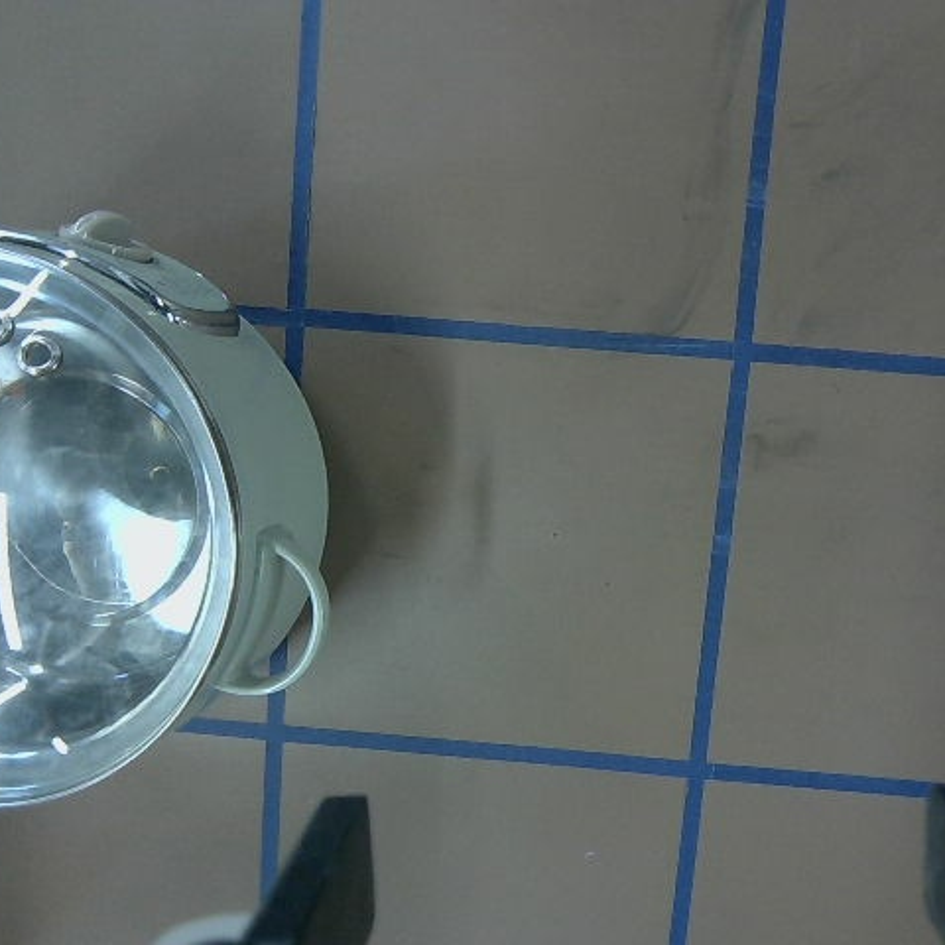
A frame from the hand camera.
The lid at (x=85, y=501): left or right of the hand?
left

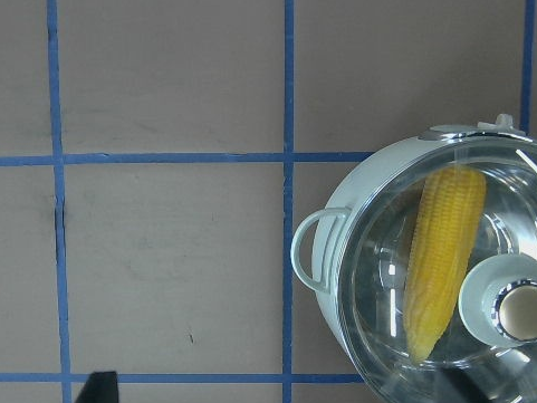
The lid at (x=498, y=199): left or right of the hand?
right

